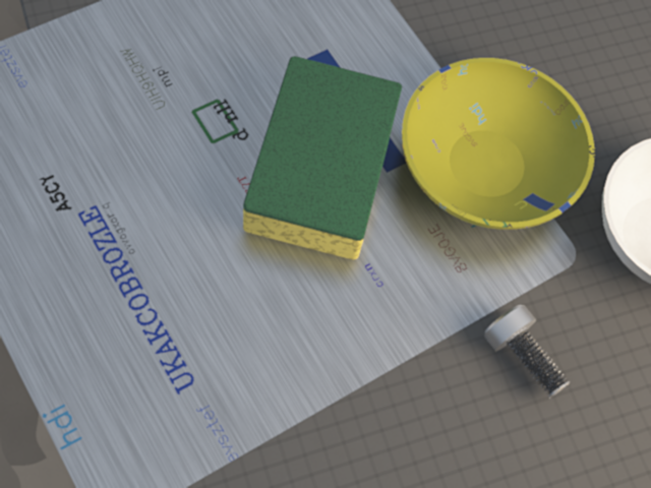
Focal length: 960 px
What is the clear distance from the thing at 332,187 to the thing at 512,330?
Approximately 89 mm

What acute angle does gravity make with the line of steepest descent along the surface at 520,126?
Approximately 61 deg

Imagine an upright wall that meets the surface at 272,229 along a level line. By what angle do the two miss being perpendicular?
Approximately 90 deg

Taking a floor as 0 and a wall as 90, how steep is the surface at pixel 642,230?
Approximately 0 deg

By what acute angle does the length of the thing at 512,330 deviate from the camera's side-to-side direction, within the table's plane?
Approximately 55 deg

